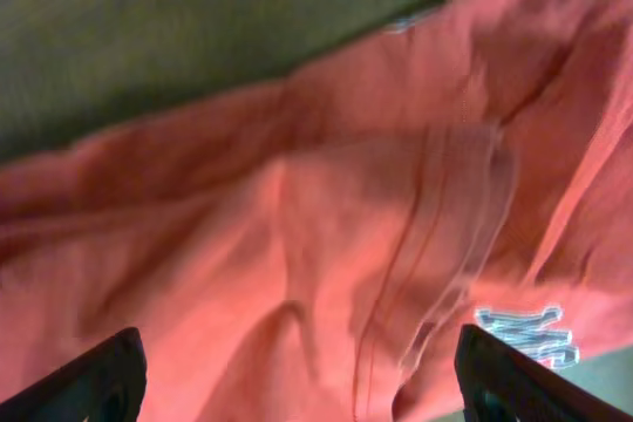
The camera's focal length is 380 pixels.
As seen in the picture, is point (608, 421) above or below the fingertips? below
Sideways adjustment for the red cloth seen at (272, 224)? left 0.5 inches
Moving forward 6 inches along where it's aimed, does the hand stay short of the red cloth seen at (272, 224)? no
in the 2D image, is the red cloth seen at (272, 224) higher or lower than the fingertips higher
